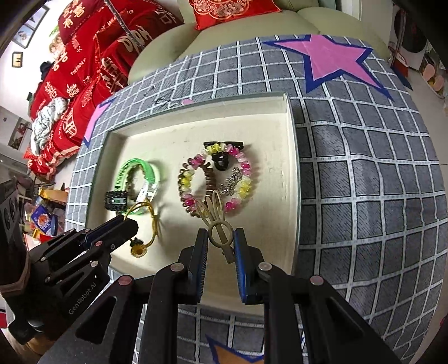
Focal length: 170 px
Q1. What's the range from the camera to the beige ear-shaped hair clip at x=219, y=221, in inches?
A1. 5.1 in.

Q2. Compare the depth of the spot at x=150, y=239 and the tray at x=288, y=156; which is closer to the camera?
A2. That would be the tray at x=288, y=156.

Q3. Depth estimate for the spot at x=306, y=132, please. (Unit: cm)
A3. The spot at x=306, y=132 sits about 16.5 cm away.

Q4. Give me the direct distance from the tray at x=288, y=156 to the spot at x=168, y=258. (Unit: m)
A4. roughly 0.175 m

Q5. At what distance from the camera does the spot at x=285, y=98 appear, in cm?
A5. 15.1 cm from the camera.

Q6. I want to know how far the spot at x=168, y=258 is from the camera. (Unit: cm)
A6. Its depth is about 18.3 cm.

